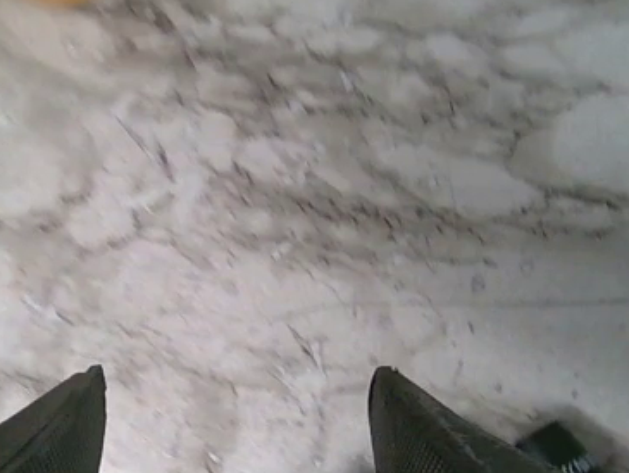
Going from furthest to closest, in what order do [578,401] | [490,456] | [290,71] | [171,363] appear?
[290,71] > [171,363] > [578,401] > [490,456]

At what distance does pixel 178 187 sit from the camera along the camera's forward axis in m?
0.337

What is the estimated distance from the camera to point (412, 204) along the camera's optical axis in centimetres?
32.0

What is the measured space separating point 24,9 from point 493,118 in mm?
254

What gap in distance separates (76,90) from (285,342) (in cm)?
17.4

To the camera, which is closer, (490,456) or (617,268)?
(490,456)

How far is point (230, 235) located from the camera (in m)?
0.328

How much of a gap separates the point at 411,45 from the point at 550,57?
0.063m

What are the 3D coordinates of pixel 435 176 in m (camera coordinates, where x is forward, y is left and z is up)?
(0.322, -0.054, 0.026)

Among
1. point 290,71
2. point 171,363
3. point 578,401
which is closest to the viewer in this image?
point 578,401

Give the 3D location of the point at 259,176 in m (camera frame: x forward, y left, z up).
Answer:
(0.332, 0.027, 0.028)

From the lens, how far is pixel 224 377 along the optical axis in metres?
0.314

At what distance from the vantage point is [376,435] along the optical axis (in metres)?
0.139

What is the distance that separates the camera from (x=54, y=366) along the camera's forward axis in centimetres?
32.6

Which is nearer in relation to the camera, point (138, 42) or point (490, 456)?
point (490, 456)

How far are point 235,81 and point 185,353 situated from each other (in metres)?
0.136

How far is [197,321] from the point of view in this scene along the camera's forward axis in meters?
0.321

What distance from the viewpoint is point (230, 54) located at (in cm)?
34.8

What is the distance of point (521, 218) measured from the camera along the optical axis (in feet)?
1.027

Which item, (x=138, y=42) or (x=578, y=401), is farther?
(x=138, y=42)

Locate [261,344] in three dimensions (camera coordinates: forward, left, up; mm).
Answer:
(315, 25, -51)

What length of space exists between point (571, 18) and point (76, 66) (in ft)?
0.800

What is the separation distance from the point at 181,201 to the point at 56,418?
233 millimetres
